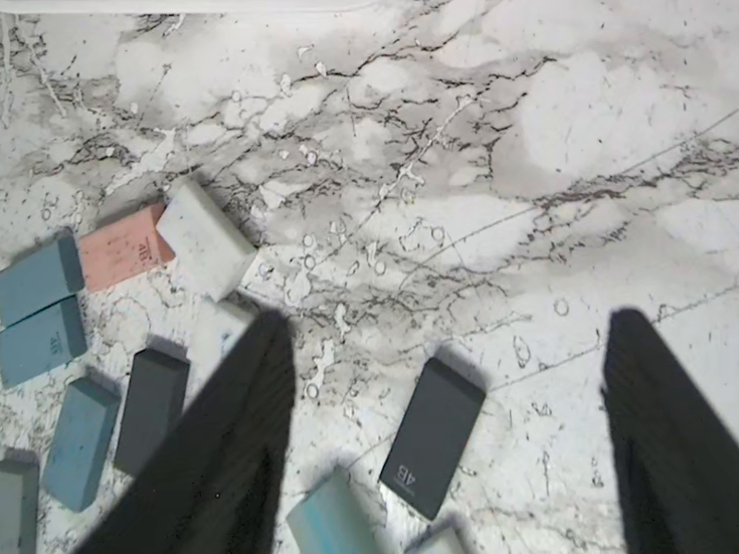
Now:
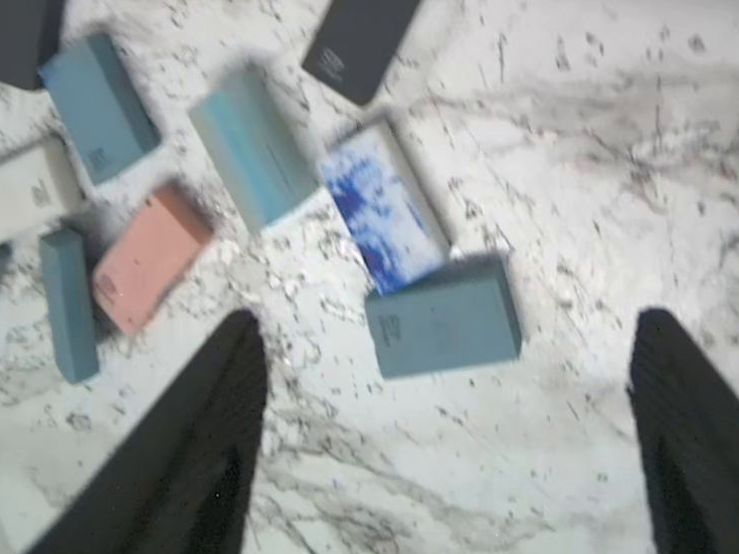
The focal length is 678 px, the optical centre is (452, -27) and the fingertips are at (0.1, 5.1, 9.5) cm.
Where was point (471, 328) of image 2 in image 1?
out of view
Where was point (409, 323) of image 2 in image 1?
out of view
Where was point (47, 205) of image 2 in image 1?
out of view
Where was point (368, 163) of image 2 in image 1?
out of view
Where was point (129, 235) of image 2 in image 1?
out of view
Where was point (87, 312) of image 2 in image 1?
out of view
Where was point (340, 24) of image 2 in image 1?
[410, 438]
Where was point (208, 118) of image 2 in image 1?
[303, 523]
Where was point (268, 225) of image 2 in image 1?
out of view
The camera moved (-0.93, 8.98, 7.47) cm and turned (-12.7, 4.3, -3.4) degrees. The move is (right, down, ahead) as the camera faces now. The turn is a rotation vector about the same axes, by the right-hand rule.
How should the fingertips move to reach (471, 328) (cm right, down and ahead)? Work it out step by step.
Match in image 1: out of view, so can't triangulate
Depth by eye ~ 20.6 cm
Right of the camera ~ 0.6 cm
Down from the camera ~ 10.1 cm
Offset = (right, down, depth) - fingertips = (0.6, 10.1, 20.6) - (0.1, 5.1, 9.5) = (0.5, 5.0, 11.1) cm
Between the fingers? no
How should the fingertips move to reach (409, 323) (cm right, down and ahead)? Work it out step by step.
Match in image 1: out of view, so can't triangulate
Depth by eye ~ 21.1 cm
Right of the camera ~ -1.3 cm
Down from the camera ~ 10.2 cm
Offset = (right, down, depth) - fingertips = (-1.3, 10.2, 21.1) - (0.1, 5.1, 9.5) = (-1.4, 5.1, 11.6) cm
Between the fingers? no
